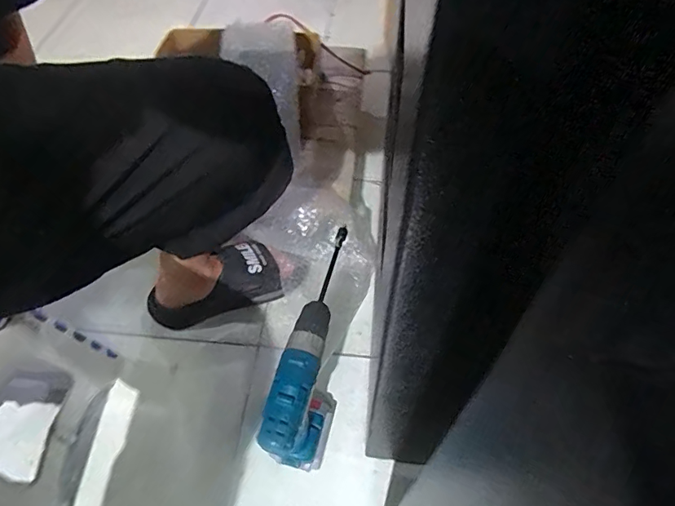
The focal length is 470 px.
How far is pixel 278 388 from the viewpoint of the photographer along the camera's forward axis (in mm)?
541

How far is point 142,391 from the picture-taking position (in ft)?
2.49

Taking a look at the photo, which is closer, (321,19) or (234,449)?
(234,449)

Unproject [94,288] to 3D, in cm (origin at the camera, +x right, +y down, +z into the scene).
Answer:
(-41.0, 6.0, 80.3)

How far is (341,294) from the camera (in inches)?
31.73

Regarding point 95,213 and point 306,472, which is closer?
point 95,213

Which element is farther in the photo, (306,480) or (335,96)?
(335,96)

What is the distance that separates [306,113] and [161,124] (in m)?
0.56

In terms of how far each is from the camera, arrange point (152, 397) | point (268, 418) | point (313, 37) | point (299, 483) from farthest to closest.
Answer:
point (313, 37) > point (152, 397) > point (299, 483) > point (268, 418)

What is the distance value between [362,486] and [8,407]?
1.803 ft

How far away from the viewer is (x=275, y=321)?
83.4cm

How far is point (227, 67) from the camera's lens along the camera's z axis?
1.514 feet

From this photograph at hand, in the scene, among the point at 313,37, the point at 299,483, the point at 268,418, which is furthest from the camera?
the point at 313,37

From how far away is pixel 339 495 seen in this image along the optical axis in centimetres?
66.4

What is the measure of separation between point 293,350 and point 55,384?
434 mm

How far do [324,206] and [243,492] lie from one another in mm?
445

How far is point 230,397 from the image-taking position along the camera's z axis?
74.6cm

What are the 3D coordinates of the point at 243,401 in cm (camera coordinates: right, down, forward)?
(-14.7, 23.1, 74.2)

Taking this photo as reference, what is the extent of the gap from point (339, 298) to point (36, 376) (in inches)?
19.28

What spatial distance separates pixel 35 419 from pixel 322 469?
1.467 feet

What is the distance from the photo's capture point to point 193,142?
1.332 ft

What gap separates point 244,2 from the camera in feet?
5.73

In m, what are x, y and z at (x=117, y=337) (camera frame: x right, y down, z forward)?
(-0.366, 0.141, 0.791)
